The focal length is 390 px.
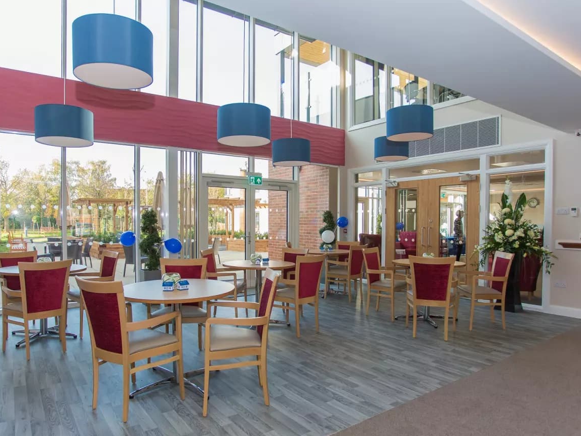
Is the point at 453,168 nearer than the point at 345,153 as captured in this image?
Yes

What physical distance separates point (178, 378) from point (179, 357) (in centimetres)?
33

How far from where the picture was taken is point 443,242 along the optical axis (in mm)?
7661

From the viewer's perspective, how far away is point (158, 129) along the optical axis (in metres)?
6.59

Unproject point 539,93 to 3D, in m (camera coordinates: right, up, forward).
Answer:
(2.62, 1.32, 4.31)

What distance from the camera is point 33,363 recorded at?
3707 mm

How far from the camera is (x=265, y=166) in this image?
8.36 m

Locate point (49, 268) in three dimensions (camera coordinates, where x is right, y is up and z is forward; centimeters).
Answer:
(-246, -52, 383)

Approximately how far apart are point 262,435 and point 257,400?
502 mm

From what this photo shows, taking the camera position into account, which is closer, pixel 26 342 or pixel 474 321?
pixel 26 342

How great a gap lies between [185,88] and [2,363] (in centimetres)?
523

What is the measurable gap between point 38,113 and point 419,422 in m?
4.81

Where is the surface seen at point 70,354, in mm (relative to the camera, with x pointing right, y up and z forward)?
(-2318, -1434, 3964)

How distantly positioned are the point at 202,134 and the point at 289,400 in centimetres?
526

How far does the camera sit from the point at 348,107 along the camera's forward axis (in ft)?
30.9

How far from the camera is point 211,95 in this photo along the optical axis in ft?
24.4

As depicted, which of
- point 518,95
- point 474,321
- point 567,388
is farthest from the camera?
point 474,321

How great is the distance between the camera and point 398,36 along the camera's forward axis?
3.02 metres

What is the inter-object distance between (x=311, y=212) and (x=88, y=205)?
489 centimetres

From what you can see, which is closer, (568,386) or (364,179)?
(568,386)

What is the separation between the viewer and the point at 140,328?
2.68 meters

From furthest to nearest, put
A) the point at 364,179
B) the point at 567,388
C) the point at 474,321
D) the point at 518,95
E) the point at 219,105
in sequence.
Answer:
the point at 364,179 > the point at 219,105 > the point at 474,321 > the point at 518,95 > the point at 567,388

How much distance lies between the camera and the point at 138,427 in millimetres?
2610
